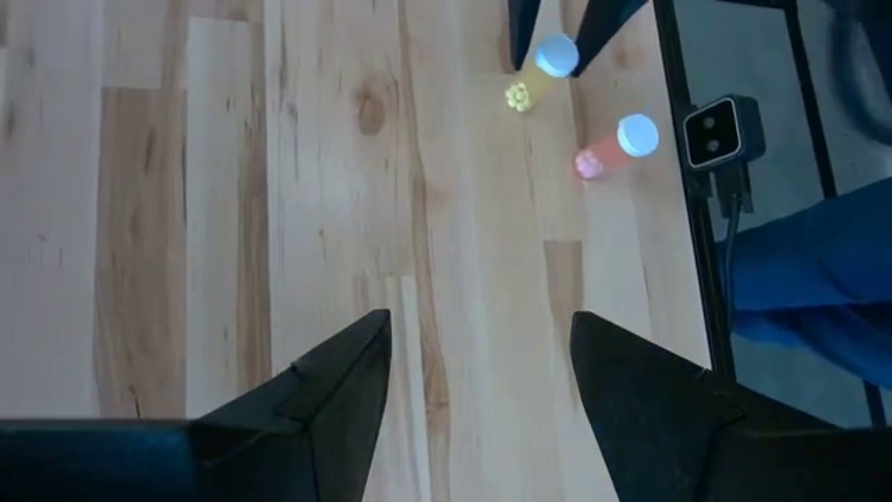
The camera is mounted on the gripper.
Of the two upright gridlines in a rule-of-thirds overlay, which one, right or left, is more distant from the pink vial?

left

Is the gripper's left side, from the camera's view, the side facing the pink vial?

no

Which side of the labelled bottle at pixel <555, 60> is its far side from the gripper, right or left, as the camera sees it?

right

